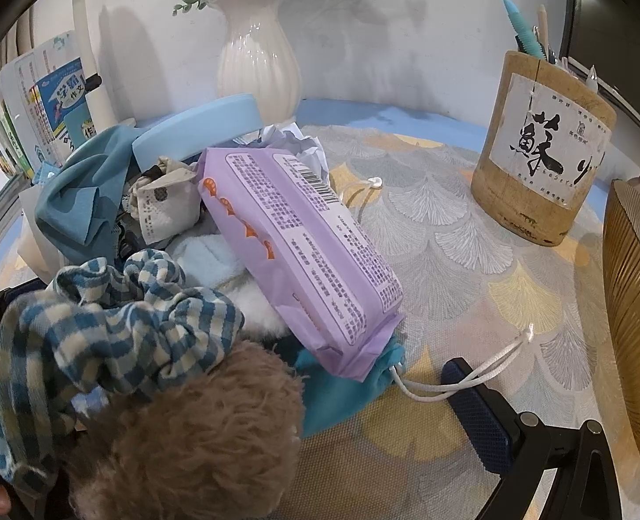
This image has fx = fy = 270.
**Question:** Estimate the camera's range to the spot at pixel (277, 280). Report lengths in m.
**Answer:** 0.079m.

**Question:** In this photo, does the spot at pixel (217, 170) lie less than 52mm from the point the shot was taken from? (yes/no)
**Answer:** No.

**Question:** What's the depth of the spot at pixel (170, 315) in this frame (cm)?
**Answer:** 6.5cm.

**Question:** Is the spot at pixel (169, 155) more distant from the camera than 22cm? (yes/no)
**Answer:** No.

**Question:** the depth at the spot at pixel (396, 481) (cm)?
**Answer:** 7.6cm.

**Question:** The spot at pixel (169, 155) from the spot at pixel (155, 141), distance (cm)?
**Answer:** 1.2cm.

